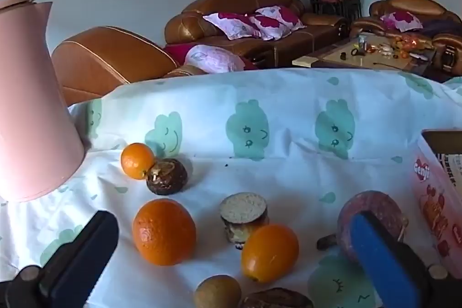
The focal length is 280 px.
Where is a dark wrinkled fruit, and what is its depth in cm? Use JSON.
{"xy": [166, 176], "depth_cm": 24.2}
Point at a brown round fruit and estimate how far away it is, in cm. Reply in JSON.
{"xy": [218, 296], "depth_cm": 13.5}
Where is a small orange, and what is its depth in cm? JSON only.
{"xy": [136, 160], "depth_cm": 26.0}
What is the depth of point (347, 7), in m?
3.47
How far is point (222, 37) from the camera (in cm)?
229.7
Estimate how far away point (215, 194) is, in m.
0.24
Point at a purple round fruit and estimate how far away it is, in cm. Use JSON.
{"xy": [385, 207], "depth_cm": 14.6}
